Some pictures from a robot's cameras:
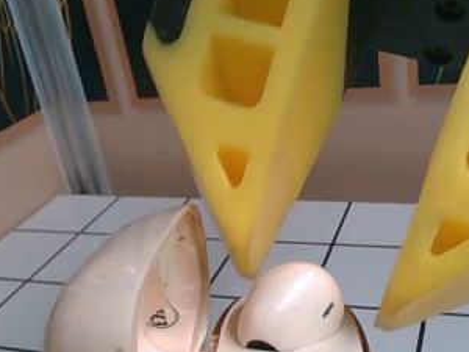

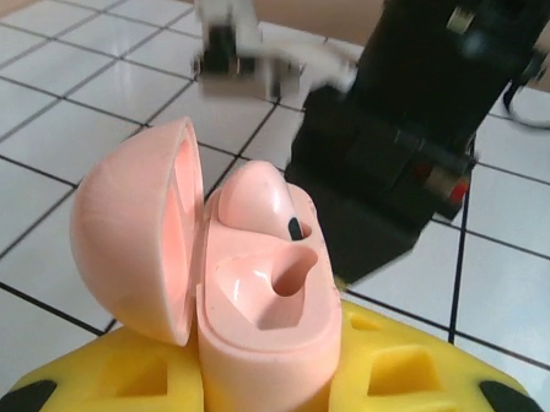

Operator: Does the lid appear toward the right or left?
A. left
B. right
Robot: A
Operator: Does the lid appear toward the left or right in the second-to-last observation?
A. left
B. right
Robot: A
